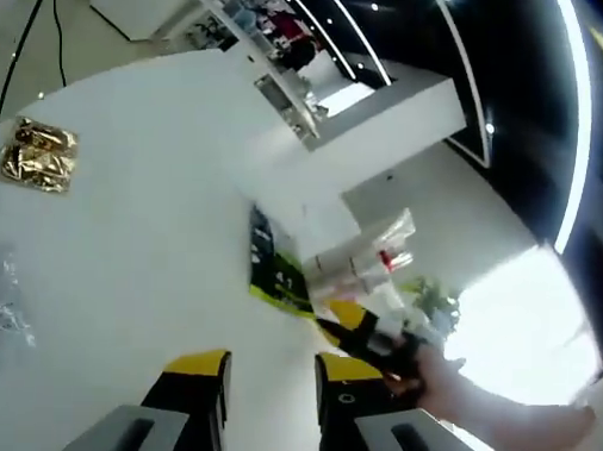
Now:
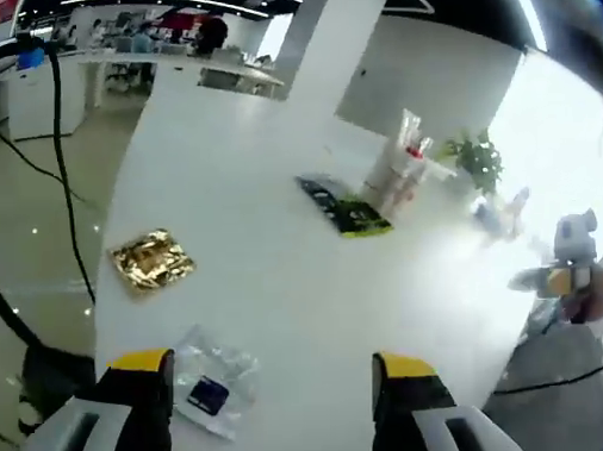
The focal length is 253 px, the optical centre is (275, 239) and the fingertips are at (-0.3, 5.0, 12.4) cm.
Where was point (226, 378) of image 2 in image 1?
out of view
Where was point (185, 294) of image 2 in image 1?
[35, 207]
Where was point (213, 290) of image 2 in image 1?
[59, 228]
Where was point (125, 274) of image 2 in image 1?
[11, 145]
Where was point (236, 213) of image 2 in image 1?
[160, 183]
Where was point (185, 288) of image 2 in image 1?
[40, 202]
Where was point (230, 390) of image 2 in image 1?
out of view
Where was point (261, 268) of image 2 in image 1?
[129, 248]
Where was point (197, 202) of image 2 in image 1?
[134, 145]
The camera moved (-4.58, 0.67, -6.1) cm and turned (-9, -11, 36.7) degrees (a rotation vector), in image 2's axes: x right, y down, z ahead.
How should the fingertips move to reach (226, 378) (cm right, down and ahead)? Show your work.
Match in image 1: out of view, so can't triangulate
Depth by eye: about 15.1 cm
Right of the camera: about -3.3 cm
Down from the camera: about 9.4 cm
From the fingertips = (right, down, depth) - fingertips = (-3.3, 9.4, 15.1) - (-0.3, 5.0, 12.4) = (-3.0, 4.4, 2.7) cm
If I closed now, would that point be between the fingertips? no
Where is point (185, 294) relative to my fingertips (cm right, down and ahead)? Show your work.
Match in image 1: (35, 207)
Lens distortion: too large to triangulate
Depth by eye: about 19.1 cm
Right of the camera: about -7.2 cm
Down from the camera: about 4.4 cm
From the fingertips = (right, down, depth) - fingertips = (-7.2, 4.4, 19.1) - (-0.3, 5.0, 12.4) = (-6.9, -0.6, 6.7) cm
If I closed now, would that point be between the fingertips? no
